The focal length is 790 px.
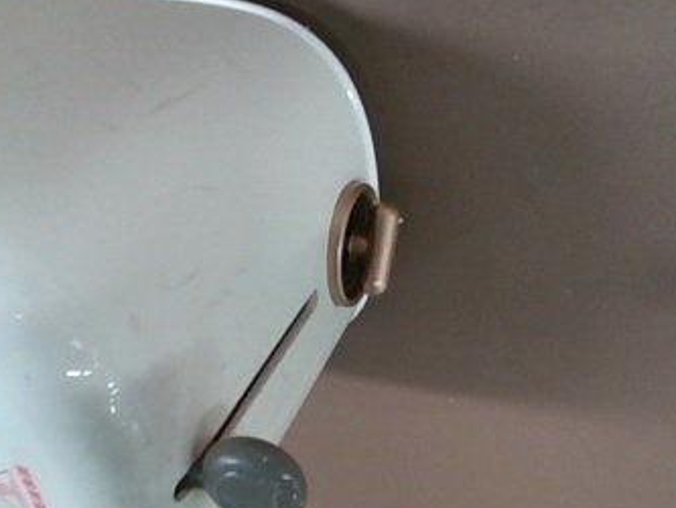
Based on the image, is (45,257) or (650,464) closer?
(45,257)

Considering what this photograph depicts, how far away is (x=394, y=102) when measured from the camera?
266 mm

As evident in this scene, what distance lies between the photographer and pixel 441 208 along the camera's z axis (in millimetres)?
281

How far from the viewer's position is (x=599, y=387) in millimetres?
298

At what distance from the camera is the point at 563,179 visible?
259 mm

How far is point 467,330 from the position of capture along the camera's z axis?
1.004 ft

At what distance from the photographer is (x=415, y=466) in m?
0.358

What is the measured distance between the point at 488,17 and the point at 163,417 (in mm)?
154

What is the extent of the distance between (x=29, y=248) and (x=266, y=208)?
65 mm

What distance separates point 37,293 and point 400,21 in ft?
0.494

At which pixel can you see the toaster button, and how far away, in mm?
(254,480), 164 mm

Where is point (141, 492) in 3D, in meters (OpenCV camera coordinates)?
(-0.042, 0.051, 0.162)

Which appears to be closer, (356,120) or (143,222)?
(143,222)

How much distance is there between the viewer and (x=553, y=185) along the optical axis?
262mm

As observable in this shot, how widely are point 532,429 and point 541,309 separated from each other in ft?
0.202

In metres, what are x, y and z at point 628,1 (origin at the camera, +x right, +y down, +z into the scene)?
(0.080, -0.070, 0.225)

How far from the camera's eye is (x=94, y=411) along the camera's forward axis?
0.152 m

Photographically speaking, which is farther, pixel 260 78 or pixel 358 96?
pixel 358 96
